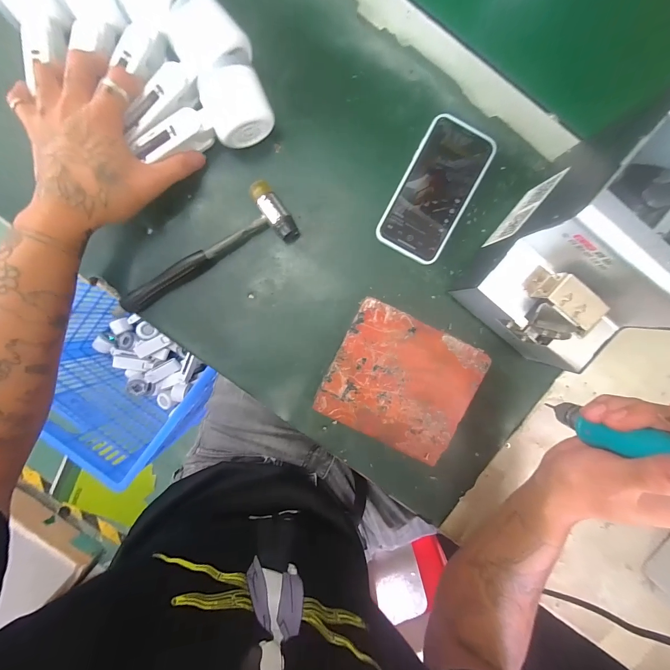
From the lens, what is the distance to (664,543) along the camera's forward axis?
0.359 meters

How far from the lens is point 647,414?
0.222 m

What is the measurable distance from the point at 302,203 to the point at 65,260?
22.8 cm

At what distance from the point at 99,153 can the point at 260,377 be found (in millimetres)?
251

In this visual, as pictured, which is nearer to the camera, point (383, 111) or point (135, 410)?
point (383, 111)

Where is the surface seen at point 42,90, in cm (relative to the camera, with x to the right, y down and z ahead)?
(-25.4, -21.2, 27.0)

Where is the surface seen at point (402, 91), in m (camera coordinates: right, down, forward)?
(0.072, -0.259, 0.330)

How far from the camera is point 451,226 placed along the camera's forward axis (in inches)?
13.32

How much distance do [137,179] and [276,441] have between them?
384 mm

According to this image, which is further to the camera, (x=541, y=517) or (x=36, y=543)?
(x=36, y=543)

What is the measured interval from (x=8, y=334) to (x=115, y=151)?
0.178 metres

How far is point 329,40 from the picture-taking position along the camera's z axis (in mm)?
320

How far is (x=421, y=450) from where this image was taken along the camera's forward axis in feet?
1.057

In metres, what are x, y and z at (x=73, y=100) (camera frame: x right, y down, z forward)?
(-0.226, -0.203, 0.268)

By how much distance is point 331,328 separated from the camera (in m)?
0.359

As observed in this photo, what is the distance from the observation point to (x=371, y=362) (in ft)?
1.036

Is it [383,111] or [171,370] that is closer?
[383,111]

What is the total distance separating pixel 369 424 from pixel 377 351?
0.249 feet

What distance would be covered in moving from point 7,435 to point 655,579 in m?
0.689

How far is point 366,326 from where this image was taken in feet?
1.025

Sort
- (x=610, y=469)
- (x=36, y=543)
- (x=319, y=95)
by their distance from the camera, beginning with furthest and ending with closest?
(x=36, y=543), (x=319, y=95), (x=610, y=469)

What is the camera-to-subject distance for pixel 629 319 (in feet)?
0.868

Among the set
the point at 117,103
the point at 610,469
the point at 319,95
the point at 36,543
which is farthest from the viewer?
the point at 36,543
